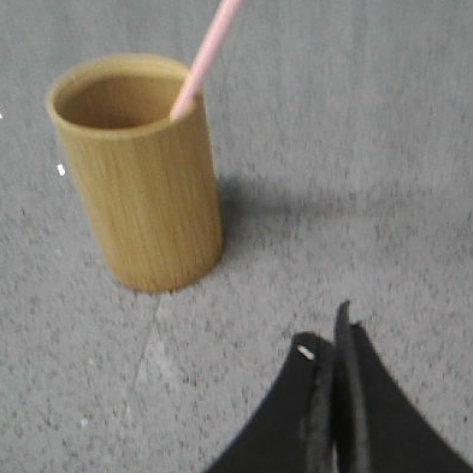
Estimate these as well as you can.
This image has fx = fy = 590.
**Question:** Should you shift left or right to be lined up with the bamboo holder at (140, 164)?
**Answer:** left

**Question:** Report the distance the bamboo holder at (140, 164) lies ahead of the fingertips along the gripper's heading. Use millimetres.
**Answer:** 203mm

